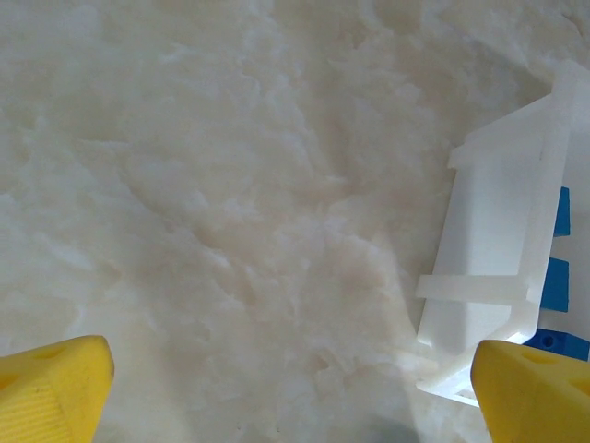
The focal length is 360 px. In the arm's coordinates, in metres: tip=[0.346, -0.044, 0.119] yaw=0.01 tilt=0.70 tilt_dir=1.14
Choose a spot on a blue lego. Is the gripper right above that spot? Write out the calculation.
Blue lego: at (556, 290)
Where the gripper would land: (224, 320)
Offset right in the image ≈ 0.194 m
Offset up in the image ≈ 0.017 m
Image right, in the arm's axes = (cos(yaw), sin(yaw)) = (cos(0.01), sin(0.01)) = (1.000, 0.010)
Image up, in the arm's axes = (-sin(yaw), cos(yaw)) = (-0.010, 1.000)
Move = offset right * image right + offset up * image up = 0.194 * (1.000, 0.010) + 0.017 * (-0.010, 1.000) = (0.194, 0.019) m
New position = tip + move = (0.346, -0.044) + (0.194, 0.019) = (0.540, -0.025) m
Distance to move = sqrt(0.194^2 + 0.019^2) = 0.195 m
Lined up (within 0.02 m)? 0.195 >= 0.02, so no
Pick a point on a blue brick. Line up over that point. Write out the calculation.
Blue brick: at (562, 230)
Where the gripper would land: (224, 320)
Offset right in the image ≈ 0.205 m
Offset up in the image ≈ 0.054 m
Image right, in the arm's axes = (cos(yaw), sin(yaw)) = (cos(0.01), sin(0.01)) = (1.000, 0.010)
Image up, in the arm's axes = (-sin(yaw), cos(yaw)) = (-0.010, 1.000)
Move = offset right * image right + offset up * image up = 0.205 * (1.000, 0.010) + 0.054 * (-0.010, 1.000) = (0.204, 0.056) m
New position = tip + move = (0.346, -0.044) + (0.204, 0.056) = (0.550, 0.012) m
Distance to move = sqrt(0.204^2 + 0.056^2) = 0.212 m
Lined up before the move (within 0.02 m)? 0.212 >= 0.02, so no
